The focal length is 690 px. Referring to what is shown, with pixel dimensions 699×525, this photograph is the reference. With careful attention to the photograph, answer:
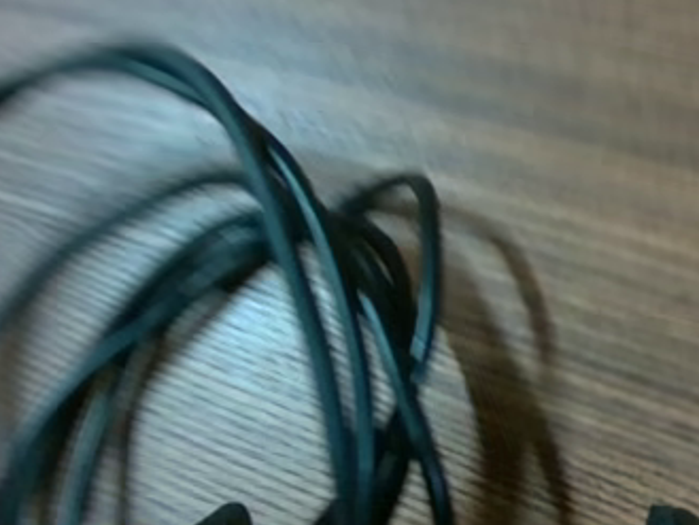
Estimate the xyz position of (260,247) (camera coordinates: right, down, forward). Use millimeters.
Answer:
(-18, -3, 146)

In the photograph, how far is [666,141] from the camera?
122mm

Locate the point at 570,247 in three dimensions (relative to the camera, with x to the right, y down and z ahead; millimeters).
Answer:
(41, -3, 124)

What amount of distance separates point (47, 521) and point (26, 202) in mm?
72

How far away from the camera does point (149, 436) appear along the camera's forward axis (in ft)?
0.477

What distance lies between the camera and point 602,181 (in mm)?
125

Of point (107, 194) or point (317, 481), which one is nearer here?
point (317, 481)

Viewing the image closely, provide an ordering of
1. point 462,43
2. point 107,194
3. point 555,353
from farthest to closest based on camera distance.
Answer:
point 107,194 → point 462,43 → point 555,353

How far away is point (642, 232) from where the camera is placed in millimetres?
120

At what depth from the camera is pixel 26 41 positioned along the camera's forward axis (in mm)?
187

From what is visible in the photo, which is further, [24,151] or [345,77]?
[24,151]

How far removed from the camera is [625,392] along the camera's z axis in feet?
0.373

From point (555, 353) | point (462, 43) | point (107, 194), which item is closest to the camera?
point (555, 353)

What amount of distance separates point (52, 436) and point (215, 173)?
65mm

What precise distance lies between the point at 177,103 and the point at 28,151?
40 mm

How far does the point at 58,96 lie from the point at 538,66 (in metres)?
0.114

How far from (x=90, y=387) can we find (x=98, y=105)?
66 millimetres

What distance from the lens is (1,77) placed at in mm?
186

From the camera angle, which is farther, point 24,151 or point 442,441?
point 24,151

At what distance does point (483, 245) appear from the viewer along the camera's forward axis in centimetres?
13.0

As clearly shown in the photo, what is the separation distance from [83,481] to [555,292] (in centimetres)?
10.2

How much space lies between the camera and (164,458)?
0.143 metres

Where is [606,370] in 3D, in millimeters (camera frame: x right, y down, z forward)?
(45, 19, 116)
